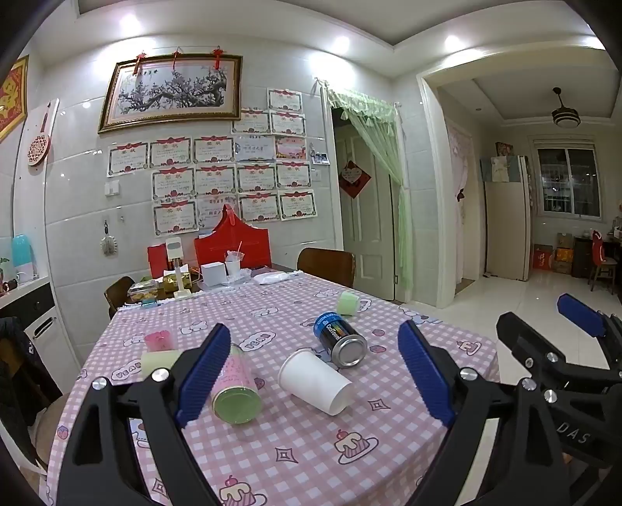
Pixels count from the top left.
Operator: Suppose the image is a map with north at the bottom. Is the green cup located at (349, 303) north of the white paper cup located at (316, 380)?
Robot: no
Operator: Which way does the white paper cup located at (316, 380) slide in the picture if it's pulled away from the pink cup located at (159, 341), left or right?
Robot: right
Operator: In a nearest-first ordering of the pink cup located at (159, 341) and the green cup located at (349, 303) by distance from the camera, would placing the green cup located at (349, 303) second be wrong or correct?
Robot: correct
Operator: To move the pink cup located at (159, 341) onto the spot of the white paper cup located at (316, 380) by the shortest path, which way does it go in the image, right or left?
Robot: right
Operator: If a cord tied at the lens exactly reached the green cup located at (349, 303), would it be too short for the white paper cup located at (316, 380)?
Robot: no
